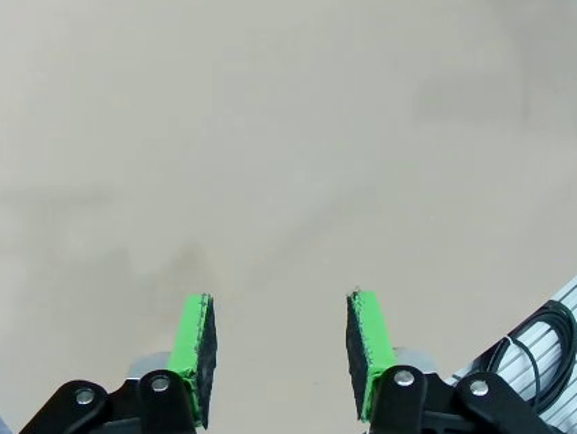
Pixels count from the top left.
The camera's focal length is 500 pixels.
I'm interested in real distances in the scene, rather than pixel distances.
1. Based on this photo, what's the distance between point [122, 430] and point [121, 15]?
0.310 m
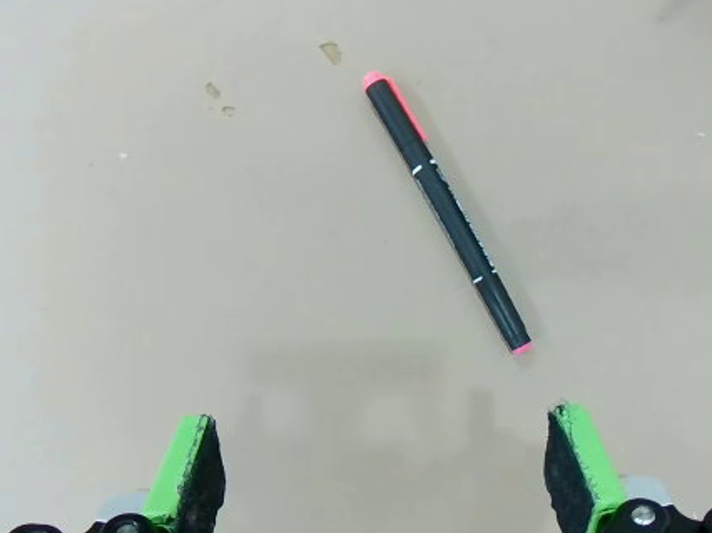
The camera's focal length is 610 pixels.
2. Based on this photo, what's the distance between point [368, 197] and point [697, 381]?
0.163 m
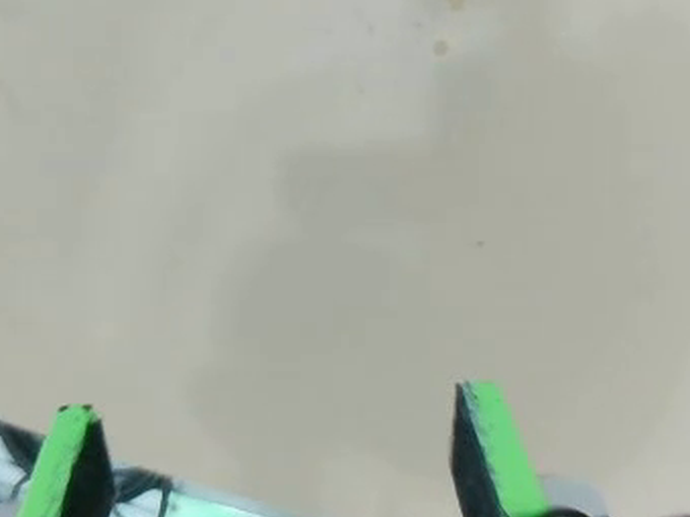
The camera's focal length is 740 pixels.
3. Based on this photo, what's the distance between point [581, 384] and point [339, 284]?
0.132 m
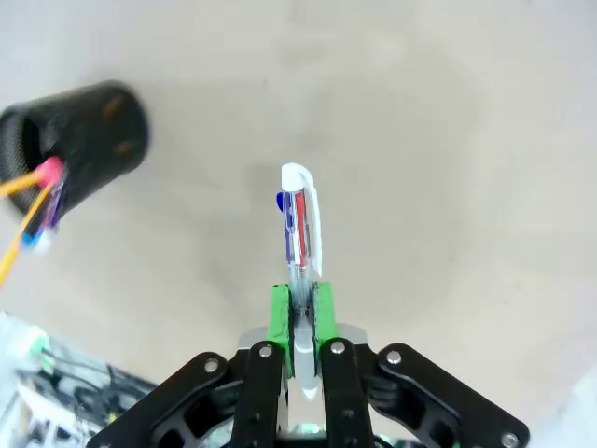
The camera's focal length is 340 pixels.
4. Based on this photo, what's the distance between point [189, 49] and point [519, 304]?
0.352 m
